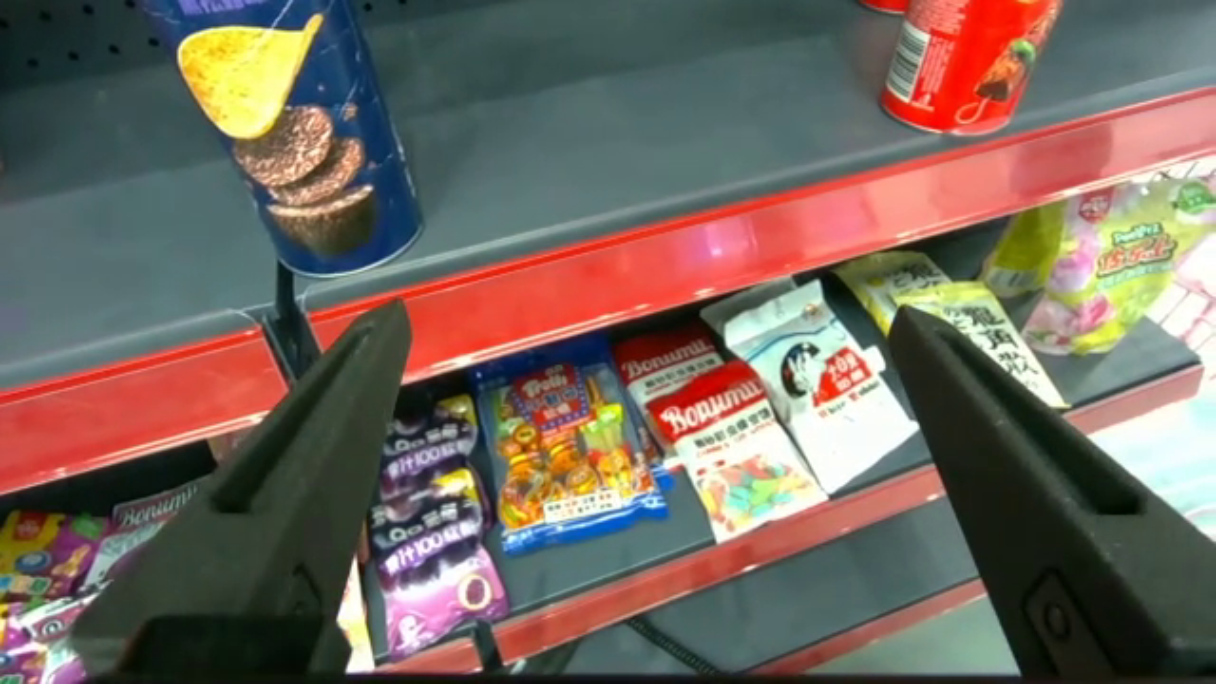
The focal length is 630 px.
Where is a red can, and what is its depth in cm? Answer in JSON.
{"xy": [969, 50], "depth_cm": 29.0}
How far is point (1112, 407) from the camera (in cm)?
70.9
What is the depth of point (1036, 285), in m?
0.722
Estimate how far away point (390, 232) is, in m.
0.262
